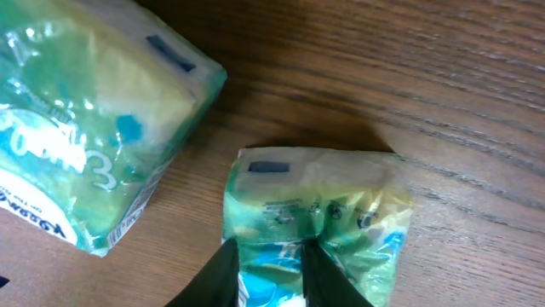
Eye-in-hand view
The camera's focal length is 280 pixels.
how much behind the spot at (62, 222) is the spot at (163, 289)
Use cm. Answer in JSON.
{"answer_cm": 6.1}
Which of the two, the spot at (426, 219) or the spot at (132, 241), is further from the camera? Answer in JSON.
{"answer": "spot at (132, 241)"}
Tell me the distance between the camera and the spot at (398, 228). Use cm. Answer in JSON.
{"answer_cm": 7.9}
Give the depth of the spot at (184, 60) relative to the camera. Use cm. Answer in JSON.
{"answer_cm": 6.8}
what is distance of the spot at (251, 78) to the camera
Use cm. Answer in JSON.
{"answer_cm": 8.4}
